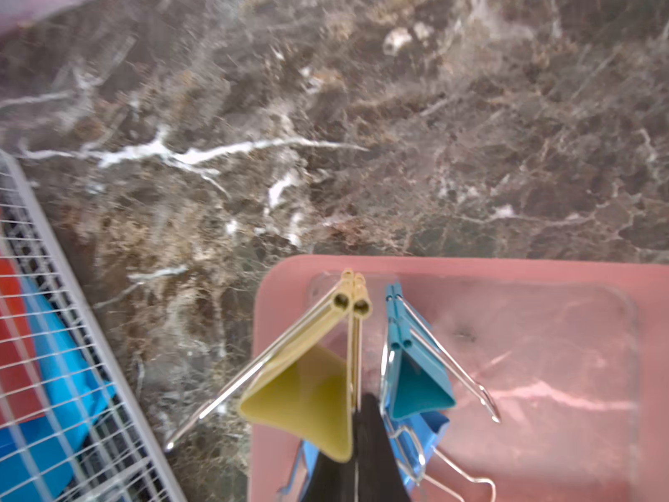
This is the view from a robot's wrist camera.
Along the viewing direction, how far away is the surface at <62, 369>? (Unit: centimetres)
Approximately 19.8 cm.
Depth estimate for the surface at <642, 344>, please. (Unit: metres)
I'd say 0.124 m.
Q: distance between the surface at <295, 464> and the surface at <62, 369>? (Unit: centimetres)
Roughly 16.7 cm in a straight line.
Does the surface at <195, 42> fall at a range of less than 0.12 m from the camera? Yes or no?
no
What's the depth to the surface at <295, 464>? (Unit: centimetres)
Maybe 16.5 cm.
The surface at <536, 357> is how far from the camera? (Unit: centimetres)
About 13.5 cm from the camera.
